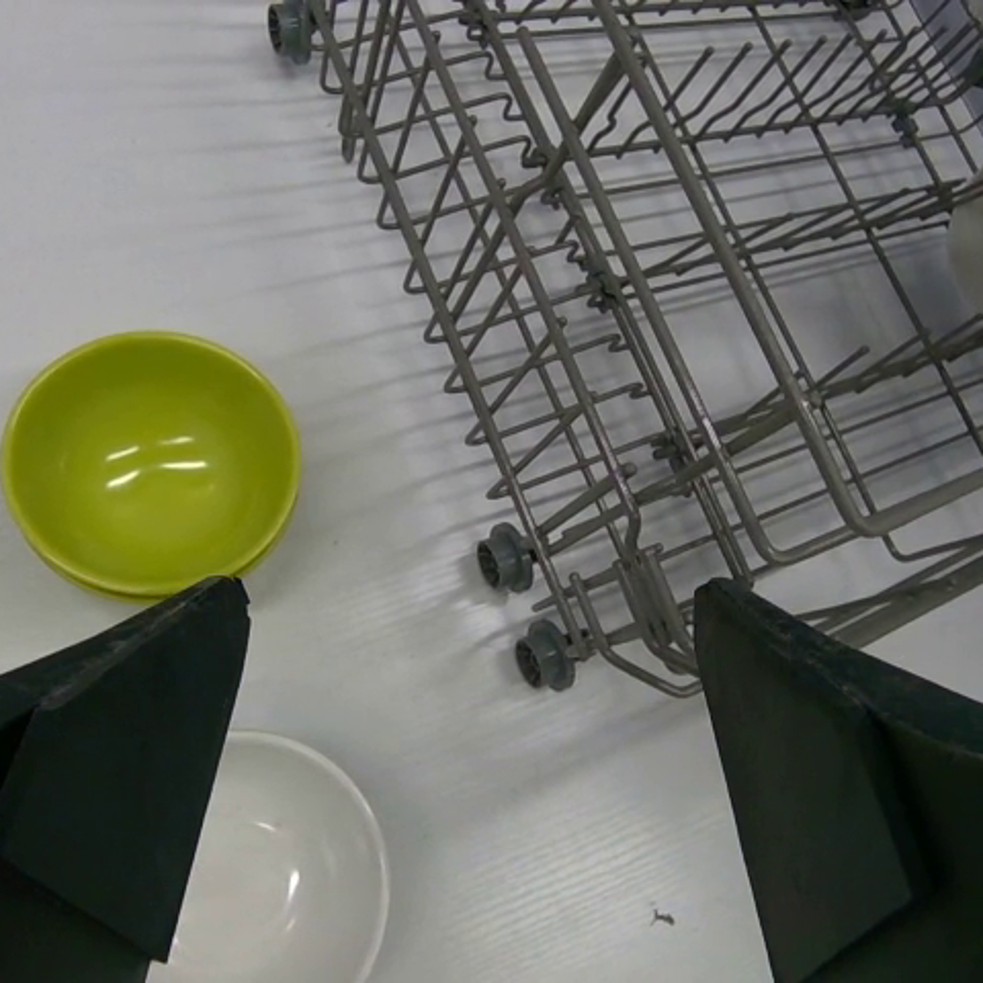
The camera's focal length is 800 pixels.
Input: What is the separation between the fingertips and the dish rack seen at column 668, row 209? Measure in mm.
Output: 441 millimetres
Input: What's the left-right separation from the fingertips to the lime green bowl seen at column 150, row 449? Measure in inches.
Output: 6.0 inches left
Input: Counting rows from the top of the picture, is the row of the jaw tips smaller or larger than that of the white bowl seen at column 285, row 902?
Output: smaller
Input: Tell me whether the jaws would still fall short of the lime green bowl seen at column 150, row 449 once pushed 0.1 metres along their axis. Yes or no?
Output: yes
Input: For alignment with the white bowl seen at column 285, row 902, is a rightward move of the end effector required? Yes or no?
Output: no
